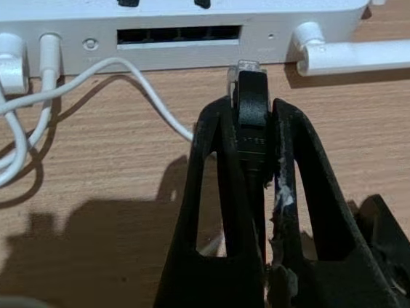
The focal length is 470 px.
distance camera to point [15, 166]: 6.1 inches
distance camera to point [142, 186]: 7.3 inches
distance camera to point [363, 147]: 8.3 inches
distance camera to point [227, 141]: 4.2 inches
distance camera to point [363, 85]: 9.1 inches
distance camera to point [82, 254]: 6.7 inches
